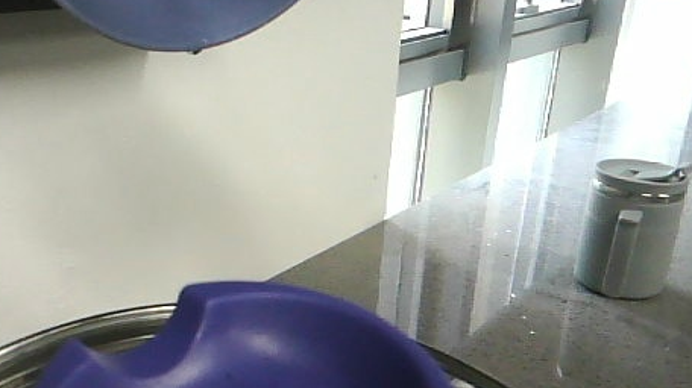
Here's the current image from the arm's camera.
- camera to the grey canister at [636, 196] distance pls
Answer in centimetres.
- around 72.1 centimetres
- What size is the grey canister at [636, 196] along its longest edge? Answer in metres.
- around 0.140 metres
